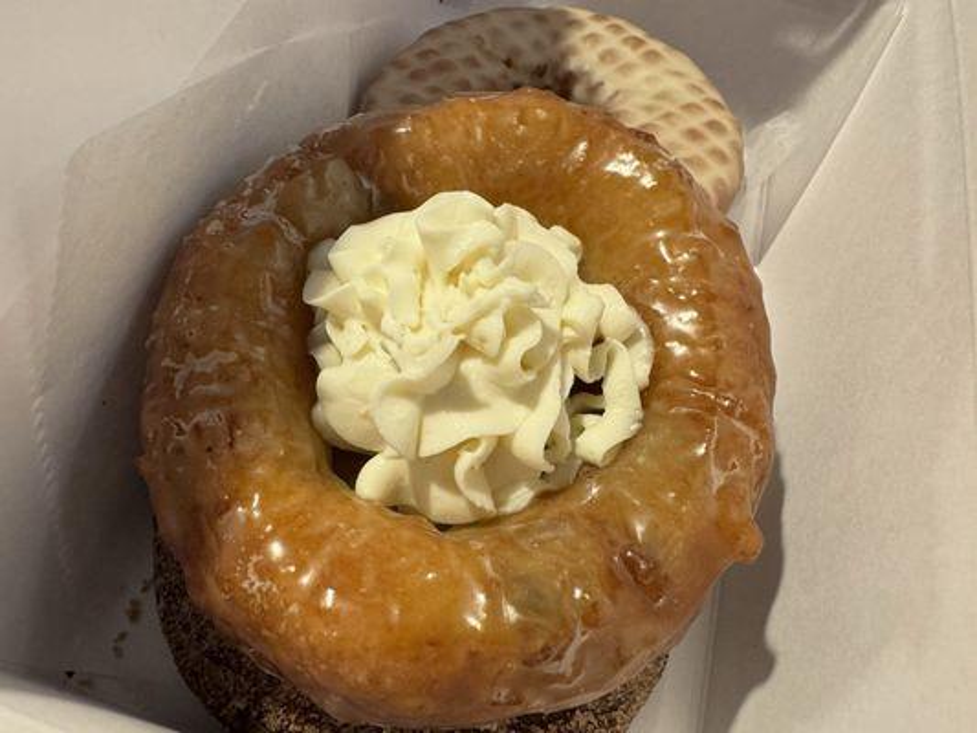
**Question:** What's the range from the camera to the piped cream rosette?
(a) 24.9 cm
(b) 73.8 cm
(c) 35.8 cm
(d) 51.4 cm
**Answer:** (a)

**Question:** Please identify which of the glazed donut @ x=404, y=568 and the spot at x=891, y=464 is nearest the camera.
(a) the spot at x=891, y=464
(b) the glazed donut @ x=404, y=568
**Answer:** (b)

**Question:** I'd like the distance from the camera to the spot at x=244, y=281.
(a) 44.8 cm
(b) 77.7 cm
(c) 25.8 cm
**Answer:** (c)

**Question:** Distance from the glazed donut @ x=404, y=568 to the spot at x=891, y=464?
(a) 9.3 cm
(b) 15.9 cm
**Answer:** (a)

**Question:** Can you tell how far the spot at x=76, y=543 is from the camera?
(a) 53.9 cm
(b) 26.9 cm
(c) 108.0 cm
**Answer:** (b)

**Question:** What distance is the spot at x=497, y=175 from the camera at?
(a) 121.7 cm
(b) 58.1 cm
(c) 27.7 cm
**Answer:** (c)

